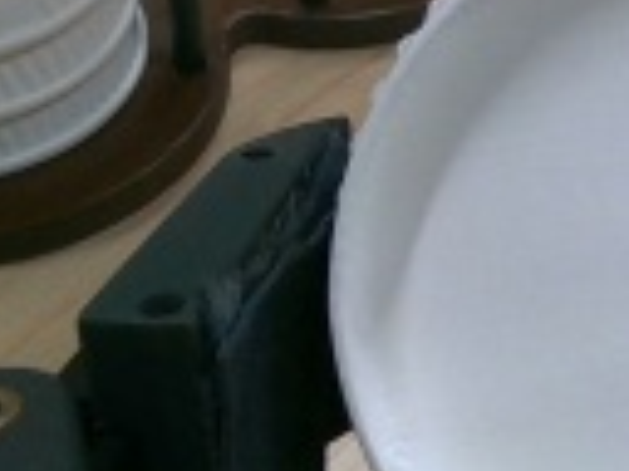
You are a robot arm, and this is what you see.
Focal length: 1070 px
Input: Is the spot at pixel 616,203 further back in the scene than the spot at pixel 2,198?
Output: nope
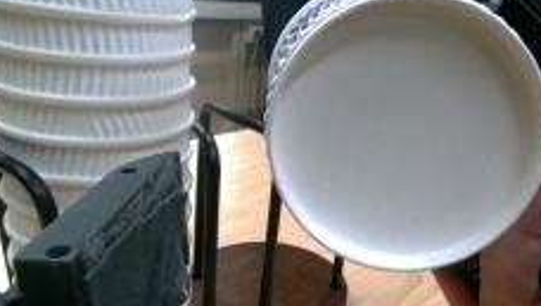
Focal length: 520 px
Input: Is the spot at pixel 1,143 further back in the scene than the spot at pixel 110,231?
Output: yep
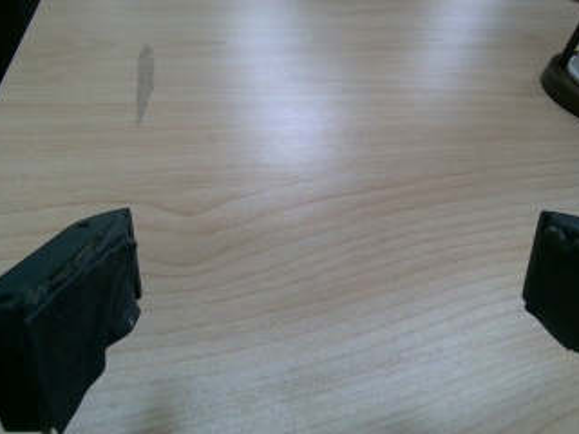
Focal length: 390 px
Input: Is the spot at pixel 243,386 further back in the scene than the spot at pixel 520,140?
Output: nope
